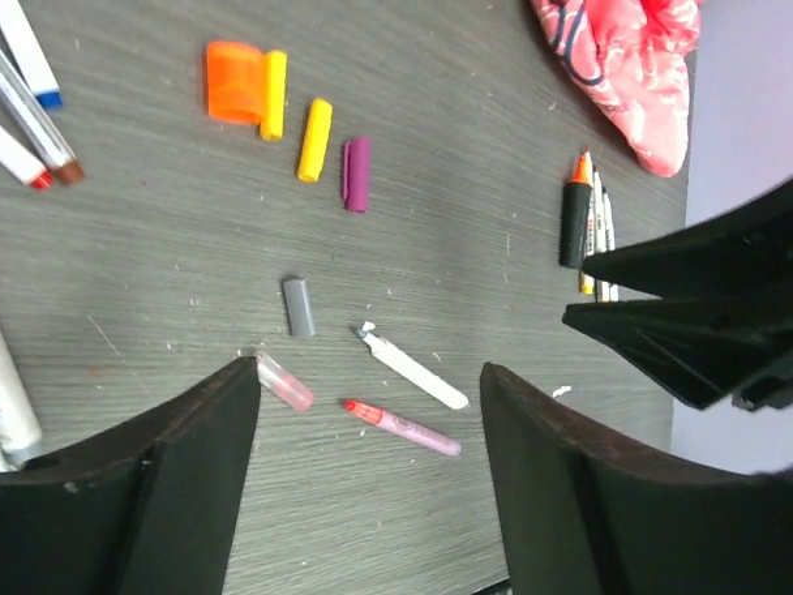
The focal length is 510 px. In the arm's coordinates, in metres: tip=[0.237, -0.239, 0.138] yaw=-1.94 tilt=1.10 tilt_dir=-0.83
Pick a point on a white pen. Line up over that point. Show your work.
White pen: at (382, 349)
Where the gripper would land: (199, 358)
Gap right in the image ≈ 0.109 m
Gap up in the image ≈ 0.005 m
Image right, in the arm's axes = (cos(yaw), sin(yaw)) = (cos(-1.94), sin(-1.94)) = (-0.361, -0.933)
Image up, in the arm's axes = (-sin(yaw), cos(yaw)) = (0.933, -0.361)
Move = gap right · image right + gap up · image up = 0.109 · (-0.361, -0.933) + 0.005 · (0.933, -0.361) = (-0.035, -0.104) m
Target = tip + move = (0.237, -0.239) + (-0.035, -0.104) = (0.202, -0.343) m
Length of the move = √((-0.035)² + (-0.104)²) = 0.110 m
Lined up to begin with (within 0.02 m)? 0.110 ≥ 0.02, so no
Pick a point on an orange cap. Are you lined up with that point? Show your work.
Orange cap: at (235, 64)
Where the gripper would land: (199, 358)
Gap right in the image ≈ 0.004 m
Gap up in the image ≈ 0.134 m
Image right, in the arm's axes = (cos(yaw), sin(yaw)) = (cos(-1.94), sin(-1.94)) = (-0.361, -0.933)
Image up, in the arm's axes = (-sin(yaw), cos(yaw)) = (0.933, -0.361)
Move = gap right · image right + gap up · image up = 0.004 · (-0.361, -0.933) + 0.134 · (0.933, -0.361) = (0.124, -0.052) m
Target = tip + move = (0.237, -0.239) + (0.124, -0.052) = (0.361, -0.291) m
Length of the move = √(0.124² + (-0.052)²) = 0.134 m
Lined up (within 0.02 m)? 0.134 ≥ 0.02, so no
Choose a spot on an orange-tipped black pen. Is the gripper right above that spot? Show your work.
Orange-tipped black pen: at (579, 188)
Where the gripper would land: (199, 358)
Gap right in the image ≈ 0.323 m
Gap up in the image ≈ 0.142 m
Image right, in the arm's axes = (cos(yaw), sin(yaw)) = (cos(-1.94), sin(-1.94)) = (-0.361, -0.933)
Image up, in the arm's axes = (-sin(yaw), cos(yaw)) = (0.933, -0.361)
Move = gap right · image right + gap up · image up = 0.323 · (-0.361, -0.933) + 0.142 · (0.933, -0.361) = (0.016, -0.353) m
Target = tip + move = (0.237, -0.239) + (0.016, -0.353) = (0.253, -0.592) m
Length of the move = √(0.016² + (-0.353)²) = 0.353 m
Lined up (within 0.02 m)? 0.353 ≥ 0.02, so no
